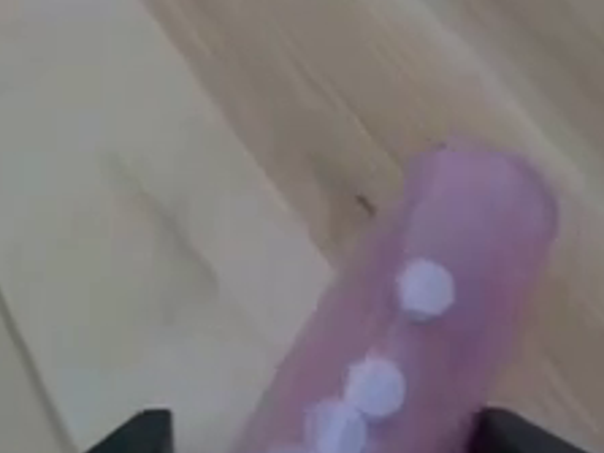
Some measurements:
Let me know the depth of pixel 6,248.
12.6 cm
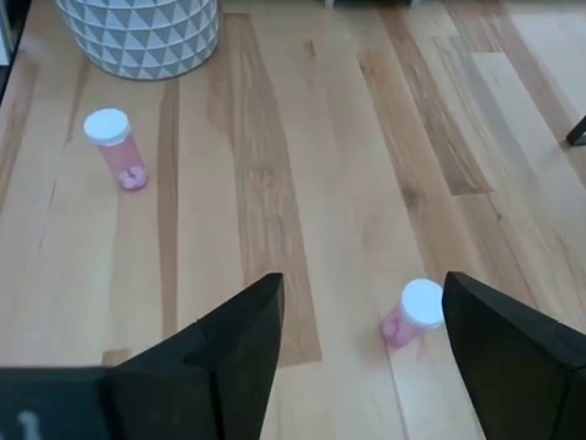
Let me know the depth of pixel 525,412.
6.5 cm
